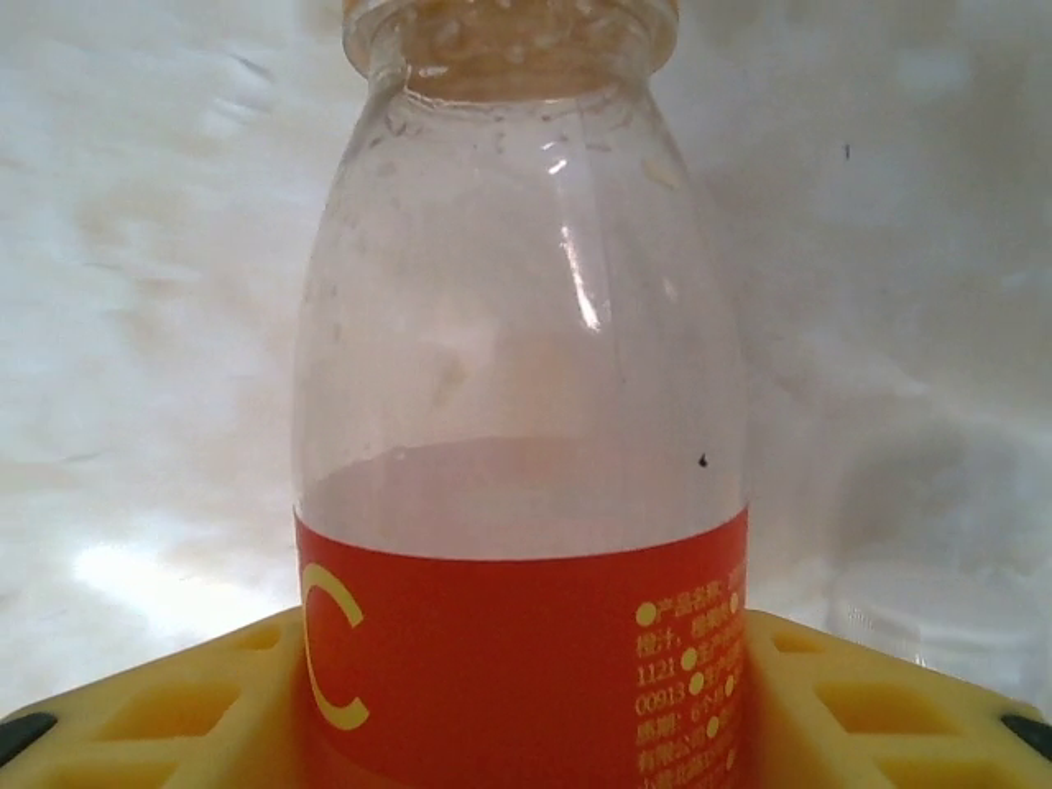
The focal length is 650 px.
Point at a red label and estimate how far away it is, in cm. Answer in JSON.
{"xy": [579, 673], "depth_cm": 5.9}
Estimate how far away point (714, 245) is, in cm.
15.9
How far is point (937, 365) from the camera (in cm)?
16.1
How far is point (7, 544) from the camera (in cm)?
17.8
